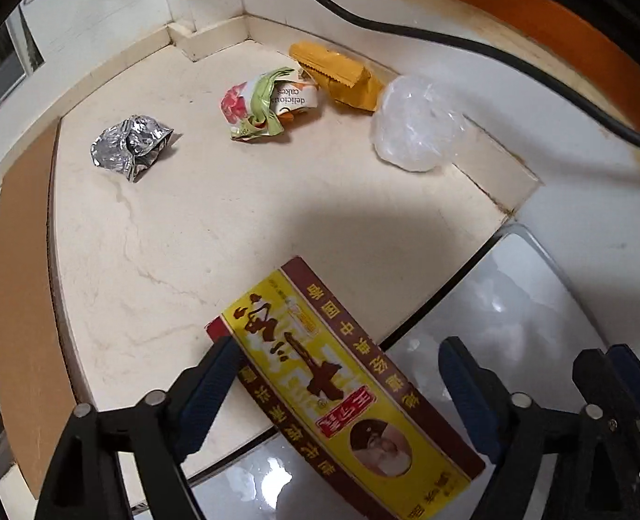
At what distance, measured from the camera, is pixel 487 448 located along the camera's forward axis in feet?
0.191

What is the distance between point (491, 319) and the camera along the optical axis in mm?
138

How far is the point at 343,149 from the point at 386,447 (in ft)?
0.594

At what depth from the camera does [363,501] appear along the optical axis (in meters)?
0.096

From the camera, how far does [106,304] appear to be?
0.146 metres

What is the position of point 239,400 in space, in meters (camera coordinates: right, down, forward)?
(-0.040, 0.068, 0.124)

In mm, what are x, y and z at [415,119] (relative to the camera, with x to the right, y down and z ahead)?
(57, -85, 152)

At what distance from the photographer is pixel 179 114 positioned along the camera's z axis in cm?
22.0

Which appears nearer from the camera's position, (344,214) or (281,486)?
(281,486)

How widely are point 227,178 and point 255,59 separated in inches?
7.28

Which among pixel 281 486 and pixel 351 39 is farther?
pixel 351 39

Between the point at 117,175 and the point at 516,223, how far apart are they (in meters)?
0.311

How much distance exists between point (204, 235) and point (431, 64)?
0.182 metres

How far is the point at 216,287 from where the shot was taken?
0.490 feet

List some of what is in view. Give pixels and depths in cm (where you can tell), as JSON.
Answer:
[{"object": "crumpled foil wrapper", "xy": [130, 146], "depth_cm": 16.5}, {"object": "clear plastic wad", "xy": [414, 128]}, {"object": "orange packet", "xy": [337, 77], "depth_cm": 15.4}, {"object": "flat yellow carton", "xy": [337, 396], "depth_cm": 11.8}, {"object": "crushed cake wrapper", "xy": [267, 104], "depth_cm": 15.0}]

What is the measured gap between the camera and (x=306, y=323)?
0.132 m

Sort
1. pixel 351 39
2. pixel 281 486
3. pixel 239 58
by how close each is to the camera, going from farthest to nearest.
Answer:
pixel 239 58 → pixel 351 39 → pixel 281 486

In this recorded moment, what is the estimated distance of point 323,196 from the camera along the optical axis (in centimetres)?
17.2
